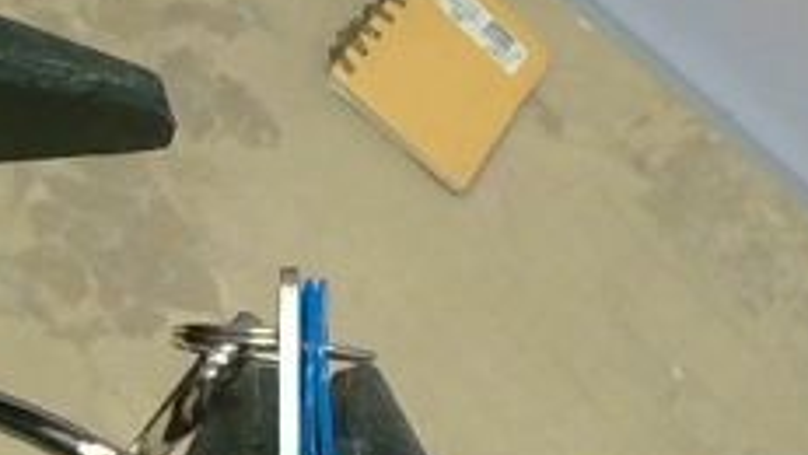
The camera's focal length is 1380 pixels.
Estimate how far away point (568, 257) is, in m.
0.636
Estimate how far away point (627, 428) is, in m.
0.613
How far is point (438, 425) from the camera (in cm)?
56.8
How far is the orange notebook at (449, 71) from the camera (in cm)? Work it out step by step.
Real size ≈ 8.6 cm
Edge pixels: (369, 4), (511, 123)
Apparent size = √((511 − 369)² + (123 − 4)²) = 185 px
Distance from the camera = focal length × real size / apparent size = 1380 × 8.6 / 185 = 64.2 cm
